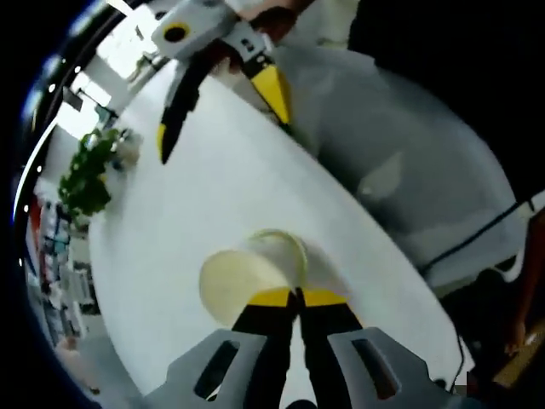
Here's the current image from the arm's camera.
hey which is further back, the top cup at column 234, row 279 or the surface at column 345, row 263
The more distant is the surface at column 345, row 263.
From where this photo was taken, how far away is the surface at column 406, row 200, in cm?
Estimated at 22.5 cm.
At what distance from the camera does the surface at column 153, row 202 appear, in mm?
Around 382 mm.
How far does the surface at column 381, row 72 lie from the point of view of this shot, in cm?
Roughly 15.7 cm from the viewpoint.
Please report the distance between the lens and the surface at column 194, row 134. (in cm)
That's 40.1 cm.
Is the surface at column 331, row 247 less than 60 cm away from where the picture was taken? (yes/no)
yes
